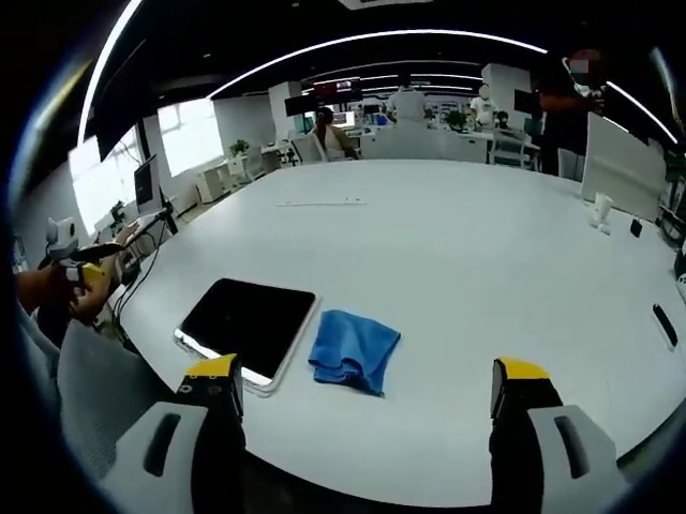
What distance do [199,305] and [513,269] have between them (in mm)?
558

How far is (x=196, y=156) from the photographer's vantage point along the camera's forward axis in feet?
11.811

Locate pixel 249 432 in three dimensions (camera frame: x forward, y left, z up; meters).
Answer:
(0.165, 0.110, -0.181)

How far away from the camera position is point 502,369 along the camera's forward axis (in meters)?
0.081

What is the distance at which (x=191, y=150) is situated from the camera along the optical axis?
343.0cm

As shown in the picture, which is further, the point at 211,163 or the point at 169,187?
the point at 211,163

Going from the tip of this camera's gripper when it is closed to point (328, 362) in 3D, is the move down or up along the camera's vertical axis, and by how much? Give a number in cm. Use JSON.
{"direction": "down", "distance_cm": 5.7}

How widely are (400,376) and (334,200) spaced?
553 millimetres

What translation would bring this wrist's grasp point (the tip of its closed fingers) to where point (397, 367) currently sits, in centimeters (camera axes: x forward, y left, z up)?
(9.4, -3.5, -6.2)

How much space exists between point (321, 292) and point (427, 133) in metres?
1.131

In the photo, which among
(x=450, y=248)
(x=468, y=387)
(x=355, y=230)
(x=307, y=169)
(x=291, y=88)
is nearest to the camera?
(x=468, y=387)

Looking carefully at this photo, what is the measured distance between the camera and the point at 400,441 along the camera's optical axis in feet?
0.504

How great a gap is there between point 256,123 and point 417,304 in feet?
21.014

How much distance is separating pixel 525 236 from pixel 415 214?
0.274 meters

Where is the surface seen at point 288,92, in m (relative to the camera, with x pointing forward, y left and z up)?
(4.392, 1.658, 4.251)

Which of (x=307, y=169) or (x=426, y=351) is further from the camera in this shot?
(x=307, y=169)

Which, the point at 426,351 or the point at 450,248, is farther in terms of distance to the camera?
the point at 450,248

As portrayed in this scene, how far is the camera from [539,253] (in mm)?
343

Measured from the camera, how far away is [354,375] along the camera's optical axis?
0.202 metres

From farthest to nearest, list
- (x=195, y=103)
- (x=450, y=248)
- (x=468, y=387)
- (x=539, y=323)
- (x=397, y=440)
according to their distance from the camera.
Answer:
1. (x=195, y=103)
2. (x=450, y=248)
3. (x=539, y=323)
4. (x=468, y=387)
5. (x=397, y=440)

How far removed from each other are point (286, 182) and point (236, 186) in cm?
324.1

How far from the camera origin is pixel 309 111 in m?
3.173

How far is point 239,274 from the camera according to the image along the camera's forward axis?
401 millimetres

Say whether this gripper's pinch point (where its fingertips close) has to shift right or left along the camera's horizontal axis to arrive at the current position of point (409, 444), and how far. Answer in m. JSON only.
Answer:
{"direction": "right", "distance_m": 0.040}

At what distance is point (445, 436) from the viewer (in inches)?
5.85

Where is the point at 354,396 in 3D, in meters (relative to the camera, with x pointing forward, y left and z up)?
(0.200, 0.000, -0.140)

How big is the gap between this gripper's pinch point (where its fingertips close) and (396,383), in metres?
0.112
